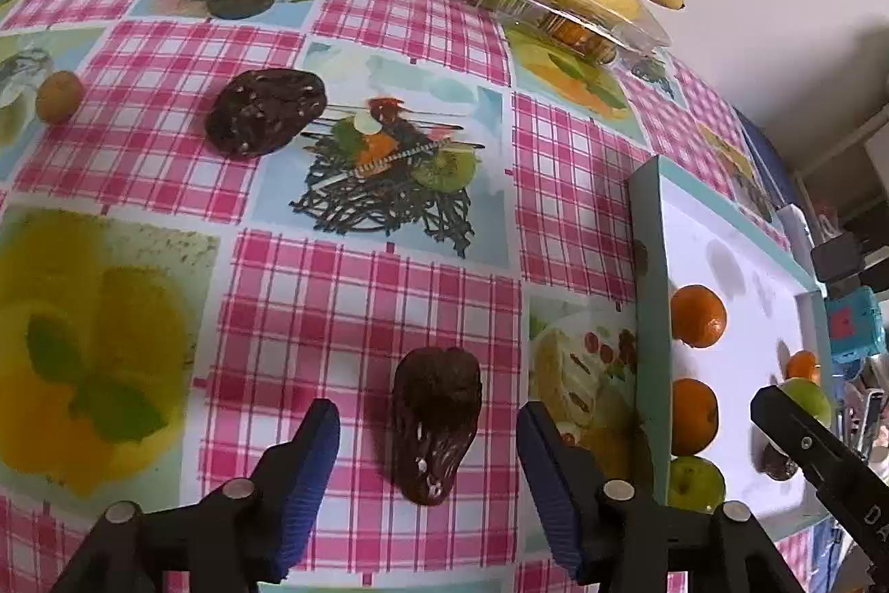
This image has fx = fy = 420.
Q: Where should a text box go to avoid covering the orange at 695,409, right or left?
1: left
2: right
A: 1
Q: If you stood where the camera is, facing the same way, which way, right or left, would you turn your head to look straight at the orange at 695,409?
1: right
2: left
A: 1
